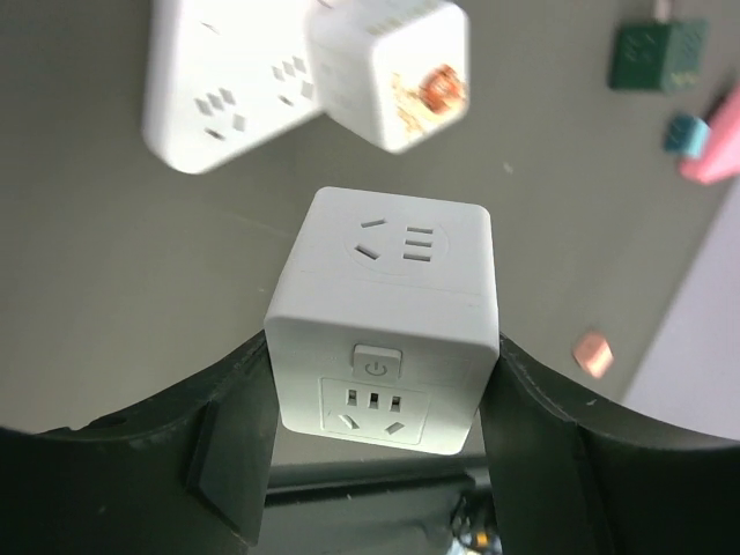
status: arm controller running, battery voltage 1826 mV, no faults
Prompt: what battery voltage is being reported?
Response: 1826 mV

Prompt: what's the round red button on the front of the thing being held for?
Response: the button isn't round or red, it's a white rectangle with a power symbol

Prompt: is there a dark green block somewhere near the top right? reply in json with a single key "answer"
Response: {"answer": "yes"}

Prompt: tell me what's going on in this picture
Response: a gripper with two dark fingers is holding a white cube-shaped power socket above a grey surface. behind it are more white blocky items, one with slots like an outlet, plus a few small colourful things in green, teal, pink and orange. the background is blurry and tilted at an angle.

Prompt: In this picture, how far from the camera is the spot at [389, 465] in meters?
Response: 0.458m from the camera.

Prompt: Determine whether the spot at [208, 266] or the spot at [66, 232] is closer to the camera.
Response: It's the spot at [66, 232].

Prompt: which one closer to camera, the spot at [45, 102] or the spot at [383, 512]?
Response: It looks like the spot at [45, 102] is nearer.

Prompt: Is the spot at [248, 69] nearer the camera than the white cube socket located at [389, 313], or is it the reverse?
Response: The closer one is the white cube socket located at [389, 313].

